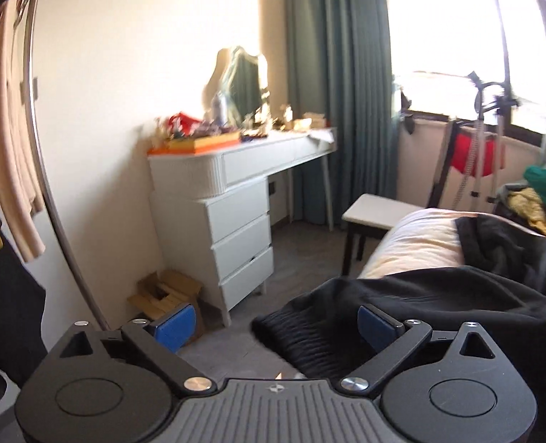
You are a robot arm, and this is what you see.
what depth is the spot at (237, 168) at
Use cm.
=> 107.6
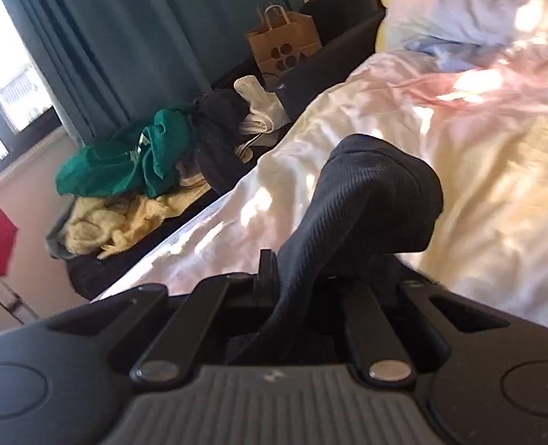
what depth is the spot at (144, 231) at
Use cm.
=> 118.4
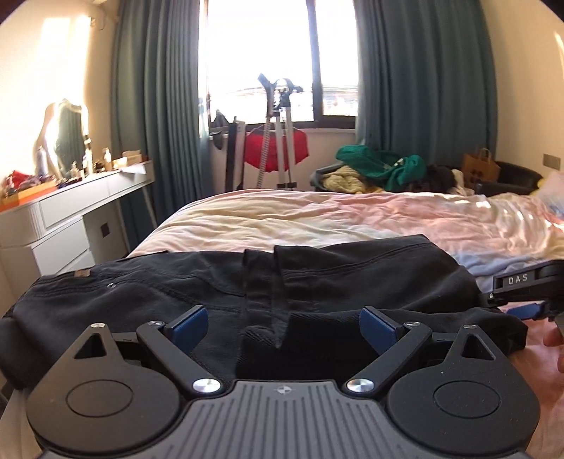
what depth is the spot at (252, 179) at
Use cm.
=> 146.1
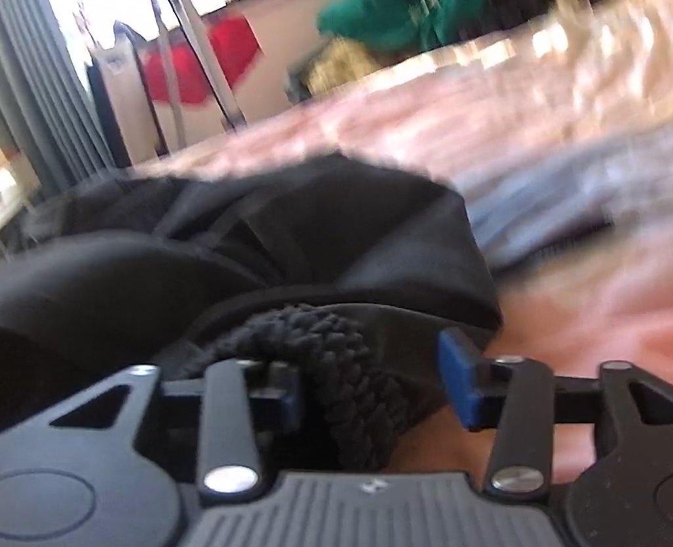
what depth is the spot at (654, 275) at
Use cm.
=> 24.2
